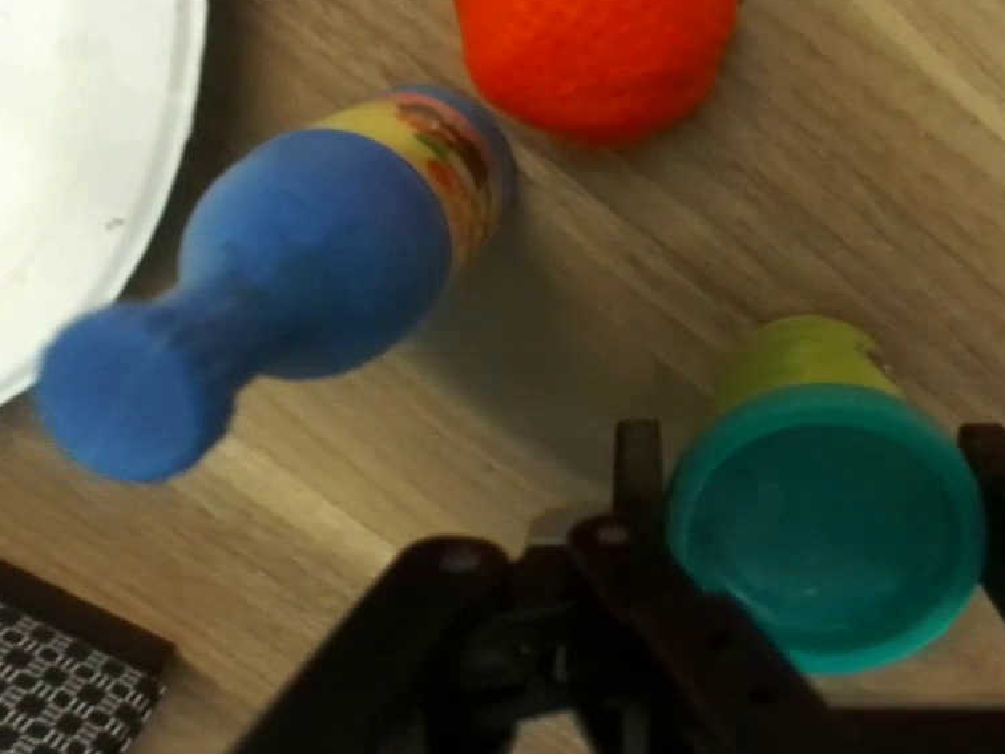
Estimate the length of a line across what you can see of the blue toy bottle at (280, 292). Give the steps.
Real size ≈ 2.8 cm
Endpoints: (210, 186), (335, 374)
Size in the image = √((335 - 210)² + (374 - 186)²) = 226 px
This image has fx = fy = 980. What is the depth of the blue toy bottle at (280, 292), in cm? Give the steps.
Distance from the camera = focal length · real size / size in the image = 980 · 2.8 / 226 = 12.1 cm
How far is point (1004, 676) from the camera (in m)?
0.227
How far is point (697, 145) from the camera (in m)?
0.186
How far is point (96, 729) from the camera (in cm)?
21.0
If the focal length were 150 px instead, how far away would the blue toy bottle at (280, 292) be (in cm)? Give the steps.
Distance from the camera = focal length · real size / size in the image = 150 · 2.8 / 226 = 1.9 cm
